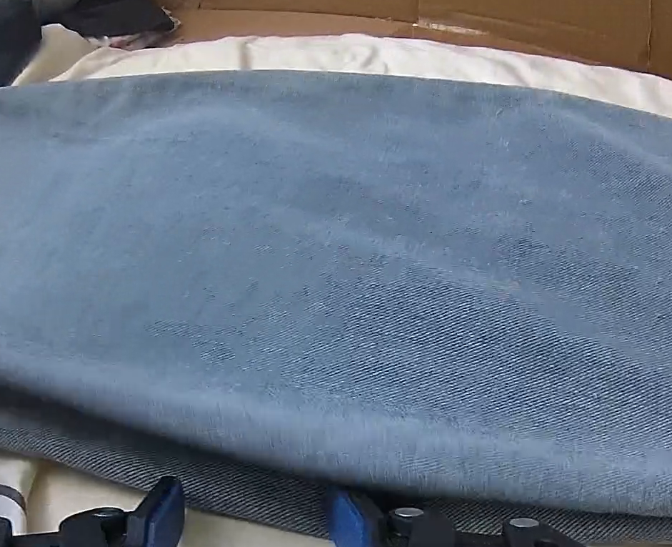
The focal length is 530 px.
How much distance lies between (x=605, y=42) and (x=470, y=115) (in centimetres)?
24.7

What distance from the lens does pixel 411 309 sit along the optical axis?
0.17 metres

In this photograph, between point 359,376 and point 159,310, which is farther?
point 159,310

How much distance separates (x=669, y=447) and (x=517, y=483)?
0.05m

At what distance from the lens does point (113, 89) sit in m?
0.33

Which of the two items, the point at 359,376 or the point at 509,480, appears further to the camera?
the point at 359,376

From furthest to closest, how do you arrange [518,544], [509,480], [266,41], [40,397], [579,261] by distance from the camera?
[266,41] → [579,261] → [40,397] → [509,480] → [518,544]

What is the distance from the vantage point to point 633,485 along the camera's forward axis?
0.388ft

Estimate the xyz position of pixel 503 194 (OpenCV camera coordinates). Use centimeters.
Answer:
(7.4, -3.7, 22.7)

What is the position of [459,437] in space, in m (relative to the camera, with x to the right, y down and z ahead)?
(0.035, 0.044, 0.139)

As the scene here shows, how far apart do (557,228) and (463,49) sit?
216mm

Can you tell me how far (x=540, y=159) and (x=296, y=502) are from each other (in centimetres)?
19.2

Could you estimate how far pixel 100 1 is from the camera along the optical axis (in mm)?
543

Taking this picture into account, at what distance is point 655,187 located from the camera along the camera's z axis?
0.22 meters

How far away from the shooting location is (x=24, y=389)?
158 mm

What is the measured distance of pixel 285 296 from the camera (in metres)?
0.19

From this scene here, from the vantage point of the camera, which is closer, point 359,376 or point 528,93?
point 359,376

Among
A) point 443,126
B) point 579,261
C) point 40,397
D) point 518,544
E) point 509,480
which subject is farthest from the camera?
point 443,126

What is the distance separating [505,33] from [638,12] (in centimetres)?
12.9

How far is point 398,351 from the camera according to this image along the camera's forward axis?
164 mm

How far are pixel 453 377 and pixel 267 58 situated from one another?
1.035 ft

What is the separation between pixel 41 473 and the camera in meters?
0.16

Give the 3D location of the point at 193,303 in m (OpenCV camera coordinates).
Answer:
(-0.053, 0.010, 0.193)
